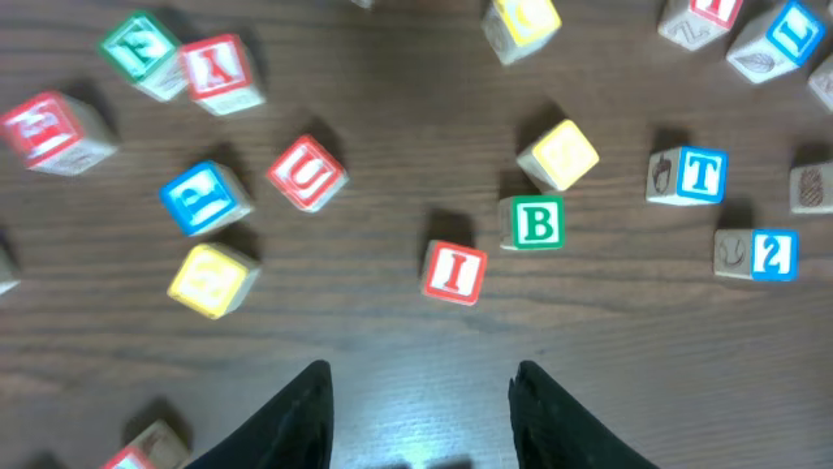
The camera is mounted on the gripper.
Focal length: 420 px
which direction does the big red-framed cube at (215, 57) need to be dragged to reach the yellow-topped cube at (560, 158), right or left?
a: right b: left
a
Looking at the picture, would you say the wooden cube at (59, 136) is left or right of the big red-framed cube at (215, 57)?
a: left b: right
a
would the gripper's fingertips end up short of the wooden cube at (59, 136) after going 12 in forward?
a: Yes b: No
b
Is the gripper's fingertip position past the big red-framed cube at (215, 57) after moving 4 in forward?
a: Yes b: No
b
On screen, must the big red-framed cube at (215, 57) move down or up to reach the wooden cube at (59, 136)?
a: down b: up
a
